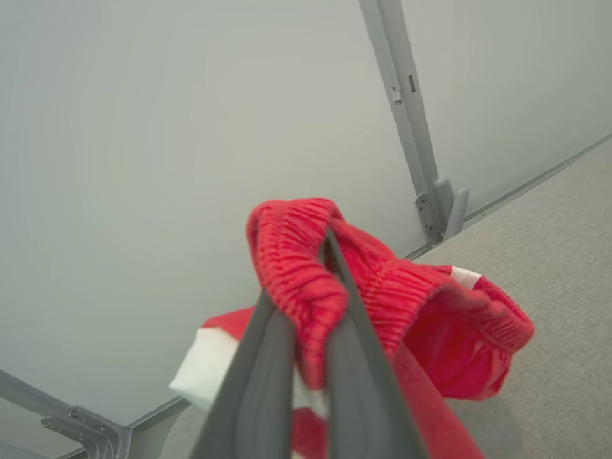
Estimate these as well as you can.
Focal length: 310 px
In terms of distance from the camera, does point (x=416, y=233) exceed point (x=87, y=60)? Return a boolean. True
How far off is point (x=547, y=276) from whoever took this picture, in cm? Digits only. 32.3
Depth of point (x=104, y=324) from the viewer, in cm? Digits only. 55.8
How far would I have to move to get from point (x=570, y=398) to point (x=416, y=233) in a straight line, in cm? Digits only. 50.8
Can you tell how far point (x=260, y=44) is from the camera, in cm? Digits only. 43.0
